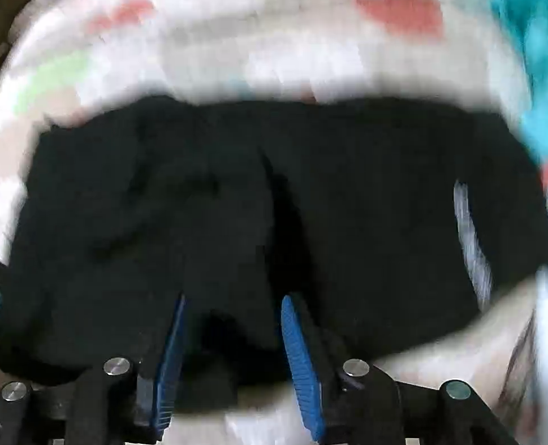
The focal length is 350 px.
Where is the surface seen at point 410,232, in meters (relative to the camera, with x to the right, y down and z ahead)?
(0.078, 0.006, 0.189)

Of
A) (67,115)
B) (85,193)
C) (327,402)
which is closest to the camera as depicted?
(327,402)

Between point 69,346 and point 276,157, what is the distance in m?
0.161

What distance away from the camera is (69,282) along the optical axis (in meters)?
0.178

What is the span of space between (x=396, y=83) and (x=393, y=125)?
79mm

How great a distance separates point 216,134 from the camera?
206 millimetres

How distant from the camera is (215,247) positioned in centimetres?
17.7

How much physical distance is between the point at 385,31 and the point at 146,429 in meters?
0.347

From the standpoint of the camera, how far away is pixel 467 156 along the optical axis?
20.7cm

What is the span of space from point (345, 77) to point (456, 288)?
18.7cm

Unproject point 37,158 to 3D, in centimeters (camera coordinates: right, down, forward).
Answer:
(-17.7, -4.8, 21.5)

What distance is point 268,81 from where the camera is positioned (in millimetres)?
275

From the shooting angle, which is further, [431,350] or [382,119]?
[382,119]

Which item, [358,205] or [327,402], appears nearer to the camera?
[327,402]

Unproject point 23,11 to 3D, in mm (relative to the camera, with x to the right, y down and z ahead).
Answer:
(-420, -366, 398)

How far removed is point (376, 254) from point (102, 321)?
0.505ft

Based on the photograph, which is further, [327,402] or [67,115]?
[67,115]

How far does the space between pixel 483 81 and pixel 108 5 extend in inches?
17.26

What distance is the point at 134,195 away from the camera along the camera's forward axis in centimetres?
19.2

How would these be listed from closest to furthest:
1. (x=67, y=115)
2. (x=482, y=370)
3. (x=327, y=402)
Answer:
(x=327, y=402), (x=482, y=370), (x=67, y=115)

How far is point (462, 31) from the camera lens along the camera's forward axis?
0.280m

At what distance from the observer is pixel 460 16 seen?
289 mm

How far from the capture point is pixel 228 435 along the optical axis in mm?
164
